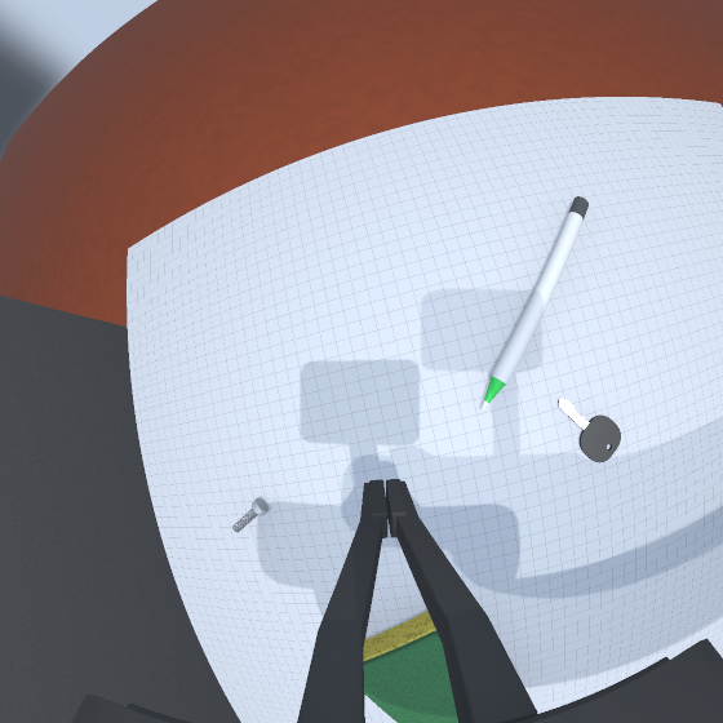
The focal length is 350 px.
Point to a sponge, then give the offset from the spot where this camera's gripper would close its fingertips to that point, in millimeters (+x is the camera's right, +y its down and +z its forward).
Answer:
[409,673], offset (18, 124, -1)

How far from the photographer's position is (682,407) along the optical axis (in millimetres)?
158

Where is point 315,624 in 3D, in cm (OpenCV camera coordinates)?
(-3.2, 18.3, 19.9)

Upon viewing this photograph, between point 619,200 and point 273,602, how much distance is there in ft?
1.215

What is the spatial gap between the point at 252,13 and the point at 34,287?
212.4 cm

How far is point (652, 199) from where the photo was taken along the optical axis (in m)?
0.173

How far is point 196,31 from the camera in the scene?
144.0 centimetres

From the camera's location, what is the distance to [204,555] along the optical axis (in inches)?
8.80

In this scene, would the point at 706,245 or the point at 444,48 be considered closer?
the point at 706,245

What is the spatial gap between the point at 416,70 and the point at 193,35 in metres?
1.743

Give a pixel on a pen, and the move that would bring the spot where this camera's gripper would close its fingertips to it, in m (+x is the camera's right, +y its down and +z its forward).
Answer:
[537,300], offset (0.088, -0.091, 0.030)

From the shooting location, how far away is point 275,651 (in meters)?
0.203

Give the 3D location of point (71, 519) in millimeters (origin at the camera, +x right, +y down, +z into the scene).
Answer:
(-344, 187, 291)

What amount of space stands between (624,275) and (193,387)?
30.4 cm

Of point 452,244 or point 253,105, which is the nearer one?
point 452,244

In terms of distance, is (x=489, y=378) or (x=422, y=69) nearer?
(x=489, y=378)

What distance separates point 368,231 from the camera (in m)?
0.218

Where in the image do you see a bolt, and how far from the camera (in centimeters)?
(251, 514), 20.9 centimeters

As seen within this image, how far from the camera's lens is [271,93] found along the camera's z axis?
1154 mm

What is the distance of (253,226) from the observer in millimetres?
240

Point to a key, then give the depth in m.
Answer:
[594,433], 0.171 m
